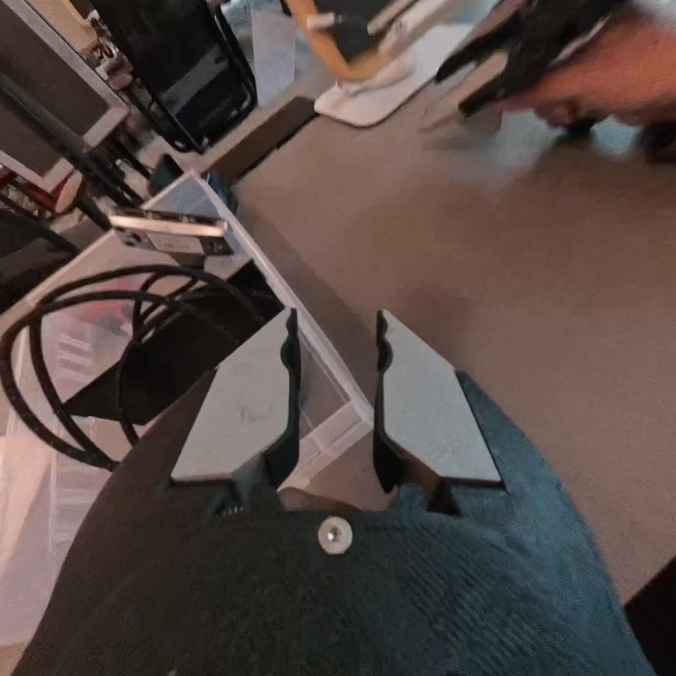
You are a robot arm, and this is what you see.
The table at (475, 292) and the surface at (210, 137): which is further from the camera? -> the surface at (210, 137)
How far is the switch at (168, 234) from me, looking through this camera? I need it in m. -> 0.238 metres
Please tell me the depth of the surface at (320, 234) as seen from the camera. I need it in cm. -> 33.4 centimetres
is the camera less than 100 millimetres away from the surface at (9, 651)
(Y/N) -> N
